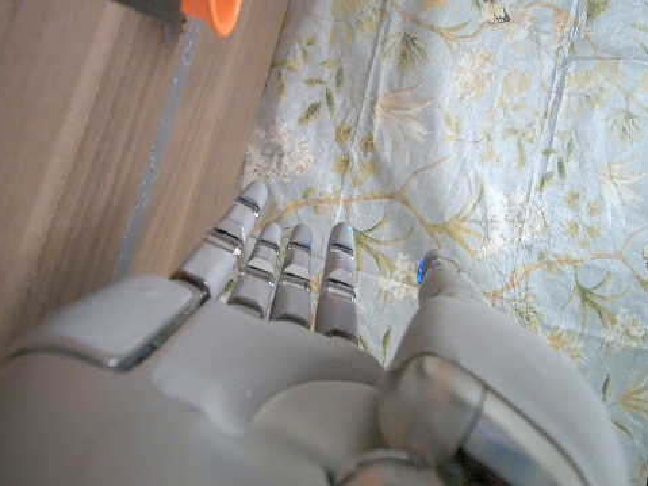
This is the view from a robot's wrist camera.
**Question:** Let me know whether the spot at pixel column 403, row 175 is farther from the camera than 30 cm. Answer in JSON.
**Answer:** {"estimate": true}

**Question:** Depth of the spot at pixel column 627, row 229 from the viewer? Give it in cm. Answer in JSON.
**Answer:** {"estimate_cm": 57.2}

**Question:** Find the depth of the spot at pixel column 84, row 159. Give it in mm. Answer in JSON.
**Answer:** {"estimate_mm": 150}

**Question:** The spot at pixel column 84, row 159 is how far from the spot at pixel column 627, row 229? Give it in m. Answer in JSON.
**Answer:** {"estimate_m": 0.797}

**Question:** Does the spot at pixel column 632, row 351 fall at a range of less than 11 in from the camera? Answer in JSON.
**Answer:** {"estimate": false}

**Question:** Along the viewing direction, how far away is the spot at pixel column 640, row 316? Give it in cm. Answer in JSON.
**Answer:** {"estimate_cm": 57.4}

